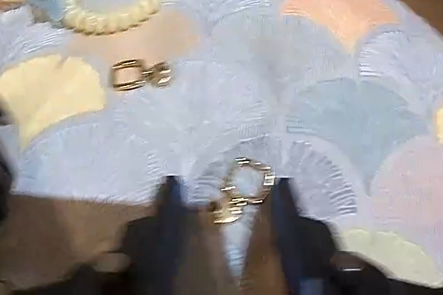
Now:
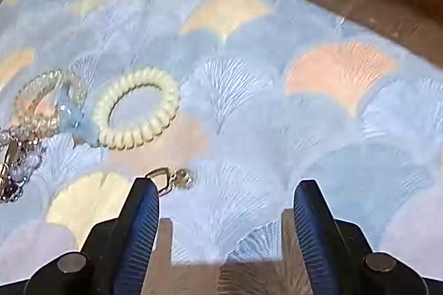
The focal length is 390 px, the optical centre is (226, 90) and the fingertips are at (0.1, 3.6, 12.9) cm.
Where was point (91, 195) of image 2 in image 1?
[44, 78]
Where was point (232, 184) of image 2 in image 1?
[218, 90]
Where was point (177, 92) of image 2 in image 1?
out of view
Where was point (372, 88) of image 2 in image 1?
[371, 31]
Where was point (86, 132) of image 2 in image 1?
[53, 8]
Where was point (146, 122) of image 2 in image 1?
[123, 11]
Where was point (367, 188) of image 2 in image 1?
[363, 121]
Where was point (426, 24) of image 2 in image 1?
out of view
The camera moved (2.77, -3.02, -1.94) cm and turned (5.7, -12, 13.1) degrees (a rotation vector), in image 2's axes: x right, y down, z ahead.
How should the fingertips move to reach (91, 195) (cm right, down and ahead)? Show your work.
In image 1: (44, 78)
Lens distortion: large, but it has little effect on this depth
Corrected for the turn = (44, 78) rotated by (-5.7, 12, -13.1) degrees = (141, 146)
Parallax in x = 141 - 91 = 50 px
Pixels from centre = 141 - 226 = -85 px
Depth = (focal length · move right - pixels from centre · move ahead) / parallax = (390 · 2.77 - (-85) · (-1.94)) / 50 = (1080.3 - 164.9) / 50 = 915.4 / 50 = 18.3 cm
Right of the camera ≈ -6.8 cm
Down from the camera ≈ 5.3 cm
From the fingertips = (right, down, depth) - fingertips = (-6.8, 5.3, 18.3) - (0.1, 3.6, 12.9) = (-6.9, 1.7, 5.4) cm
Is that point where the fingertips would close? no
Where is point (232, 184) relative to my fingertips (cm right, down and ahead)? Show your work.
In image 1: (218, 90)
Lens distortion: small
Corrected for the turn = (218, 90) rotated by (-5.7, 12, -13.1) degrees = (305, 121)
Parallax in x = 305 - 232 = 73 px
Pixels from centre = 305 - 226 = 79 px
Depth = (focal length · move right - pixels from centre · move ahead) / parallax = (390 · 2.77 - 79 · (-1.94)) / 73 = (1080.3 - (-153.26)) / 73 = 1233.56 / 73 = 16.9 cm
Right of the camera ≈ 0.2 cm
Down from the camera ≈ 4.2 cm
From the fingertips = (right, down, depth) - fingertips = (0.2, 4.2, 16.9) - (0.1, 3.6, 12.9) = (0.1, 0.6, 4.0) cm
Is that point where the fingertips would close? no
